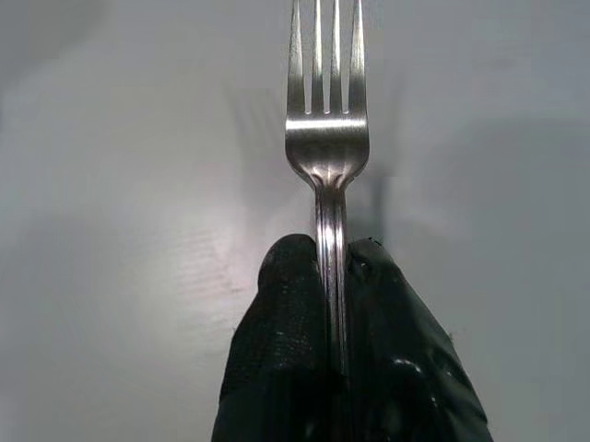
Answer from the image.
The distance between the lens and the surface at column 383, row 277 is 0.075 m.
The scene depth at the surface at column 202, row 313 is 0.133 m.
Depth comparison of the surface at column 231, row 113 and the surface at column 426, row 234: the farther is the surface at column 231, row 113.
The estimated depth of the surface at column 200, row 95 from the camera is 0.167 m.
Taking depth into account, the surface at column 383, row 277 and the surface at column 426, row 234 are 0.073 m apart.
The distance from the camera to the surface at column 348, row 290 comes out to 0.080 m.
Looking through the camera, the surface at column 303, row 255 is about 0.085 m away.
